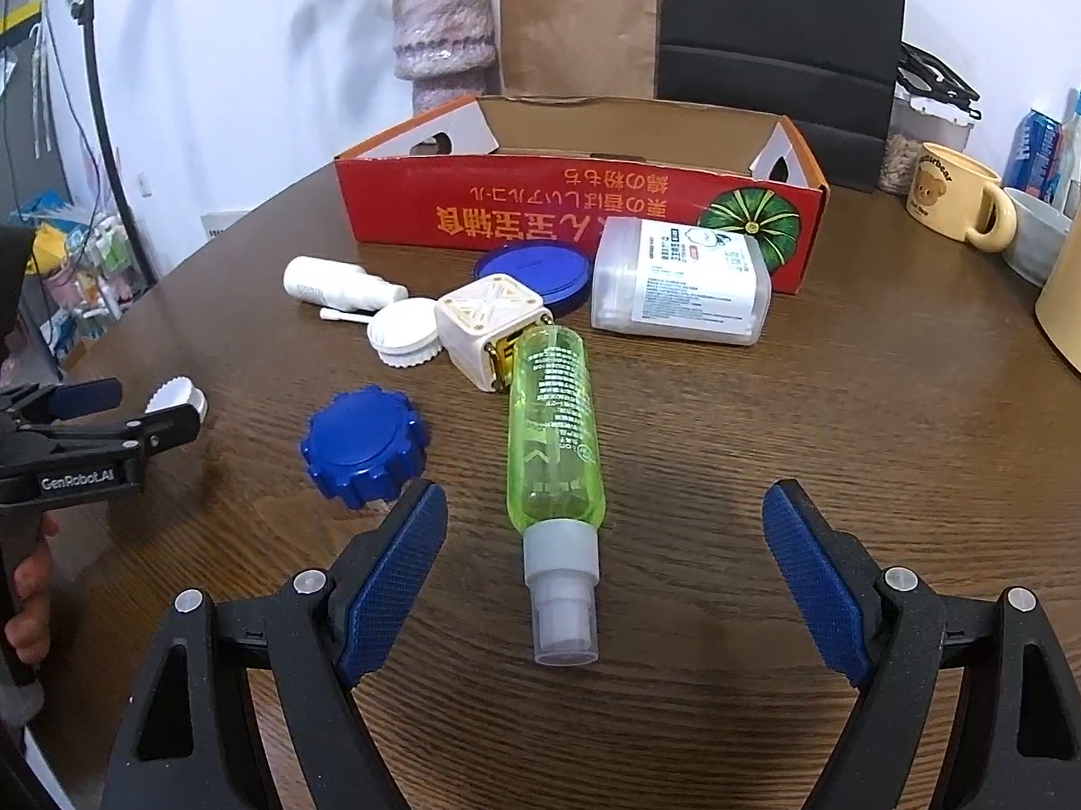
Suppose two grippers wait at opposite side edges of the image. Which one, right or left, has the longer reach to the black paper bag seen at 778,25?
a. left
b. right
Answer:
a. left
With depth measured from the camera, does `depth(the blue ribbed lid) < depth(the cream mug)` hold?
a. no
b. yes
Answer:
b. yes
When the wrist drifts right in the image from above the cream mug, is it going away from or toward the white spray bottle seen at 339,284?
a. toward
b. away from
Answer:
b. away from
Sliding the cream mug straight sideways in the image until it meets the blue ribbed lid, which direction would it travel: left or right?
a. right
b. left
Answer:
b. left
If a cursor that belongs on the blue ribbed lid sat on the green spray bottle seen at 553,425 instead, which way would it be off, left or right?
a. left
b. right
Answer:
b. right
